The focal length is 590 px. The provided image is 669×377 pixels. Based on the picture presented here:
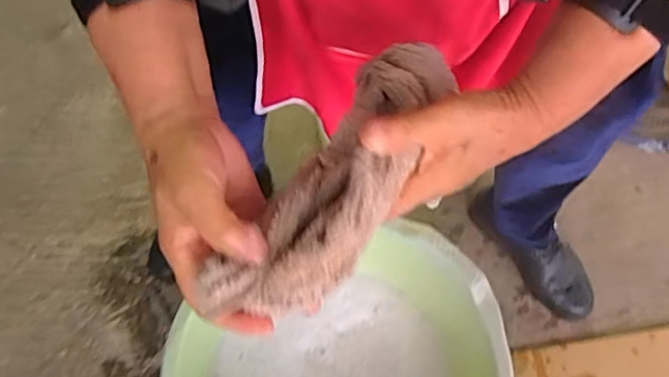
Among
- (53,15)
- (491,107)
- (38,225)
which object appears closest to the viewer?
(491,107)

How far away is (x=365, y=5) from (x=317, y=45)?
0.245 feet

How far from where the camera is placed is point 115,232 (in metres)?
0.985

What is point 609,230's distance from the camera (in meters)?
1.019

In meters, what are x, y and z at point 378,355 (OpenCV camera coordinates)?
(0.062, 0.236, 0.838)

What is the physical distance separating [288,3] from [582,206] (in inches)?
28.64

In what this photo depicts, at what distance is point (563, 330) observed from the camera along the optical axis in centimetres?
92.2

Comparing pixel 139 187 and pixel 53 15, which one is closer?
pixel 139 187

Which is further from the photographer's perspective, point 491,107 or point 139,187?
point 139,187

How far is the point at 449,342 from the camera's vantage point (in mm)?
841

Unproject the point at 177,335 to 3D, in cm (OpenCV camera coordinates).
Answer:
(-18.7, 17.5, 70.9)

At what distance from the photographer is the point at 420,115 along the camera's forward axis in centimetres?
35.6

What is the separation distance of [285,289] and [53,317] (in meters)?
0.713

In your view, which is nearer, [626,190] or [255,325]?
[255,325]

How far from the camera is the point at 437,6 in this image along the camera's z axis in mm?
549

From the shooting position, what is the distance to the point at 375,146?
34.9 cm

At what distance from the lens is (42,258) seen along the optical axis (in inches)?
37.21

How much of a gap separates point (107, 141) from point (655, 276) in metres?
0.974

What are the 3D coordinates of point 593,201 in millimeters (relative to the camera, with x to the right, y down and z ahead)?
(465, 23, 1064)

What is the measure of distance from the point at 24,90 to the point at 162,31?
90.3 cm

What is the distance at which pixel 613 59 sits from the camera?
1.160 ft

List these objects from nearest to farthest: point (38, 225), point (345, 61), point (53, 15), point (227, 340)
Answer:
1. point (345, 61)
2. point (227, 340)
3. point (38, 225)
4. point (53, 15)

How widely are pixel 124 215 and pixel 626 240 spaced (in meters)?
0.844
